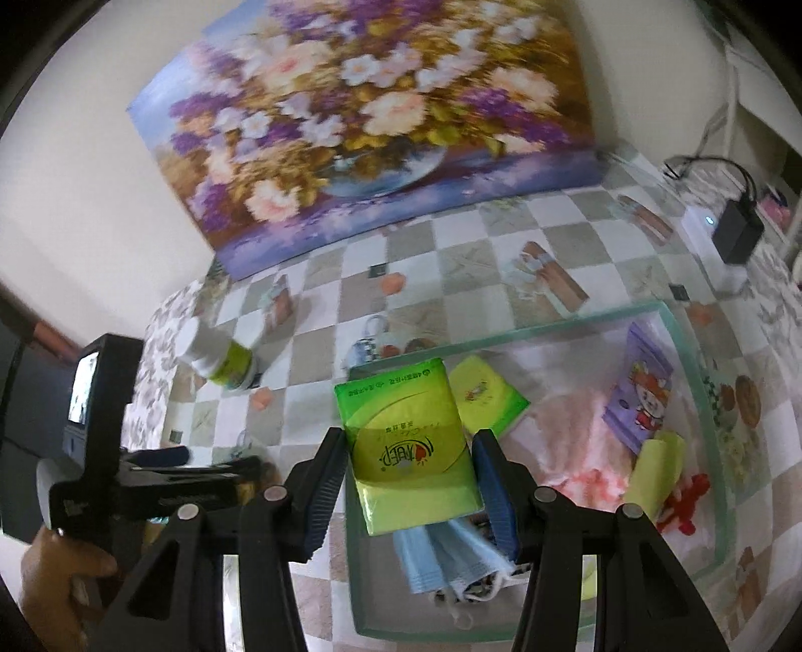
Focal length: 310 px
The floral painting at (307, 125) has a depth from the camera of 28.5 cm.
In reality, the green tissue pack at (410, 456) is 4.4 cm wide.
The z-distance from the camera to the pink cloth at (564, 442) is 16.4 cm.
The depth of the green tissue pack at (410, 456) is 11.0 cm.
